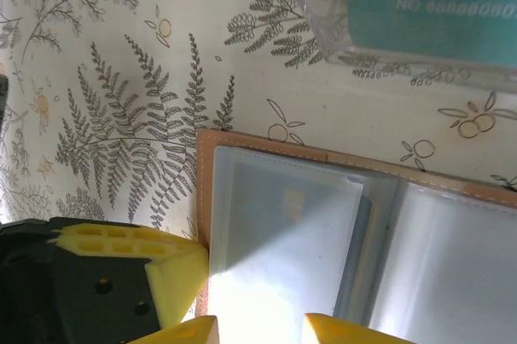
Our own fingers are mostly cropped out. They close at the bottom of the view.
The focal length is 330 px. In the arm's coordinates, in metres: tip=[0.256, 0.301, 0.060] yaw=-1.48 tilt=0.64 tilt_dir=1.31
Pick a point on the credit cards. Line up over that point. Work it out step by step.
Credit cards: at (291, 214)
Spot straight below the gripper: (319, 279)
Gap right in the picture ≈ -0.012 m
Gap up in the picture ≈ 0.024 m
Picture right, in the arm's axes = (cos(yaw), sin(yaw)) = (cos(-1.48), sin(-1.48)) = (0.091, -0.996)
Picture up, in the arm's axes = (-sin(yaw), cos(yaw)) = (0.996, 0.091)
Move = gap right · picture right + gap up · picture up = -0.012 · (0.091, -0.996) + 0.024 · (0.996, 0.091) = (0.023, 0.014) m
Target = tip + move = (0.256, 0.301) + (0.023, 0.014) = (0.279, 0.315) m
Distance to move = √(0.023² + 0.014²) = 0.027 m
Lined up already (within 0.02 m)? 0.027 ≥ 0.02, so no
